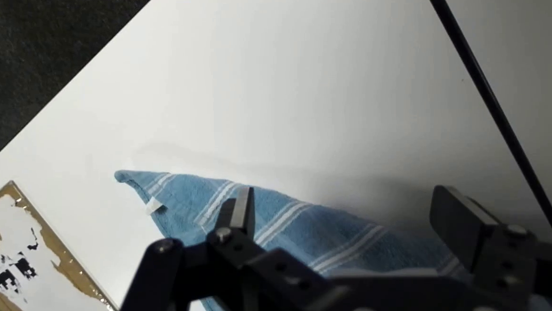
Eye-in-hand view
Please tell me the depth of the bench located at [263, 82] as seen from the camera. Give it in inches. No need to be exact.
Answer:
Looking through the camera, the bench located at [263, 82] is about 11 inches away.
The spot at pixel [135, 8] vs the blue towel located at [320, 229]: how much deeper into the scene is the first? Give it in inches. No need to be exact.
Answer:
In this image, the spot at pixel [135, 8] is behind the blue towel located at [320, 229] by roughly 30 inches.
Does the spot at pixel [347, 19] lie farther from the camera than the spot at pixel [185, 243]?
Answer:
no
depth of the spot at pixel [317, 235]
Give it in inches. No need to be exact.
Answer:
The depth of the spot at pixel [317, 235] is 11 inches.
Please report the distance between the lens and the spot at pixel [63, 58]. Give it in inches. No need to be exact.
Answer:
In this image, the depth of the spot at pixel [63, 58] is roughly 46 inches.
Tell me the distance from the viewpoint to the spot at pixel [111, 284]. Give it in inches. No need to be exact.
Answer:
The range from the camera to the spot at pixel [111, 284] is 16 inches.
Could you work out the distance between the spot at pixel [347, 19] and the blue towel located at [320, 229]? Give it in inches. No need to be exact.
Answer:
The spot at pixel [347, 19] and the blue towel located at [320, 229] sit about 7 inches from each other.
